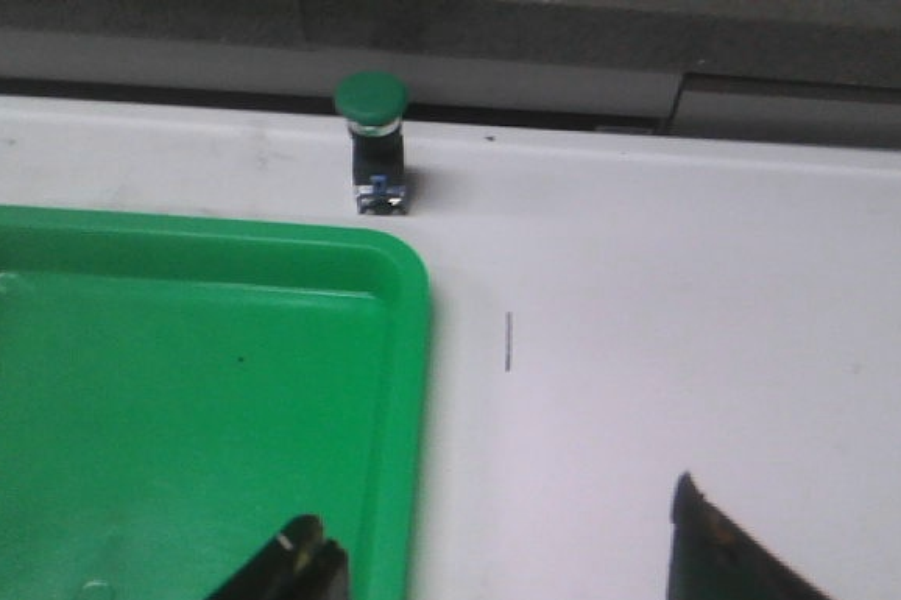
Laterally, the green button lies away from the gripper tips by 6 cm left.
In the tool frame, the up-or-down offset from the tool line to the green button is 6 cm up.
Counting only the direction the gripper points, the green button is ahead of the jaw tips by 32 cm.
